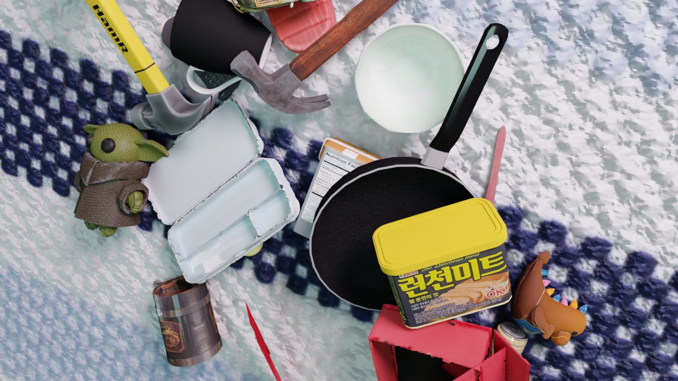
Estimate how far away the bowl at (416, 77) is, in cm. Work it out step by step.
Edge pixels: (354, 75), (463, 75)
Physical size: about 12.1 cm
Size in the image = 463 - 354 = 109 px
Focal length: about 490 px
Distance = focal length * physical size / size in the image = 490 * 12.1 / 109 = 54.4 cm
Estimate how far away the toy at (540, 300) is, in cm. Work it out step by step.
Edge pixels: (531, 262), (580, 334)
Physical size: about 10.4 cm
Size in the image = sqrt((580 - 531)^2 + (334 - 262)^2) = 87 px
Distance = focal length * physical size / size in the image = 490 * 10.4 / 87 = 58.6 cm
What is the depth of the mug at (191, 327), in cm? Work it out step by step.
Edge pixels: (176, 277), (196, 364)
Physical size: about 13.3 cm
Size in the image = sqrt((196 - 176)^2 + (364 - 277)^2) = 89 px
Distance = focal length * physical size / size in the image = 490 * 13.3 / 89 = 73.2 cm
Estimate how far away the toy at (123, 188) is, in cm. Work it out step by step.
Edge pixels: (109, 123), (109, 236)
Physical size: about 15.5 cm
Size in the image = 236 - 123 = 113 px
Distance = focal length * physical size / size in the image = 490 * 15.5 / 113 = 67.2 cm
